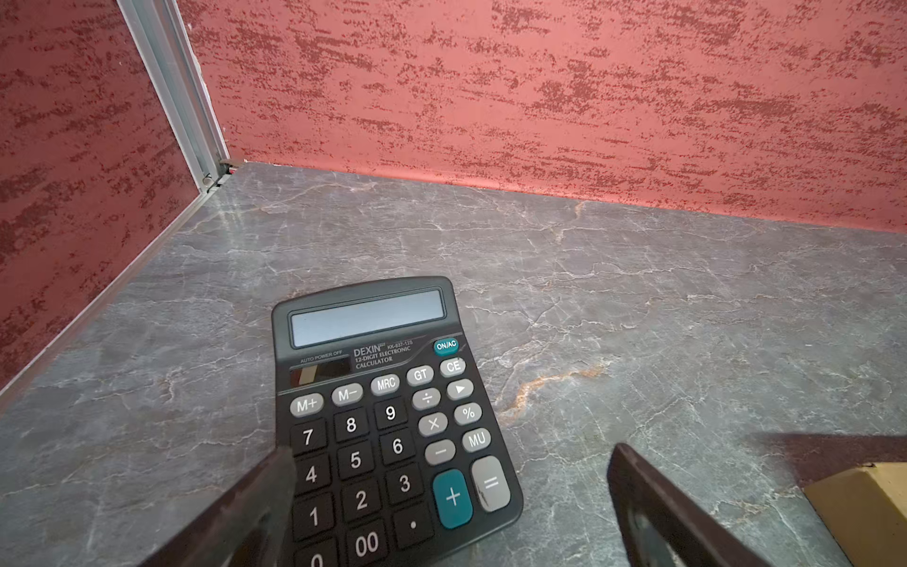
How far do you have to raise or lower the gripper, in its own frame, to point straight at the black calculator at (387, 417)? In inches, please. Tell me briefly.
The gripper should go 2.2 inches down.
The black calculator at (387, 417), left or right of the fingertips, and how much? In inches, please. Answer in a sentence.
The side offset from the fingertips to the black calculator at (387, 417) works out to 1.3 inches to the left.
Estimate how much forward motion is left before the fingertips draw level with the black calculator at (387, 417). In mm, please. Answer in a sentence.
Depth-wise, along the approach, the black calculator at (387, 417) lies in front of the fingers by 67 millimeters.
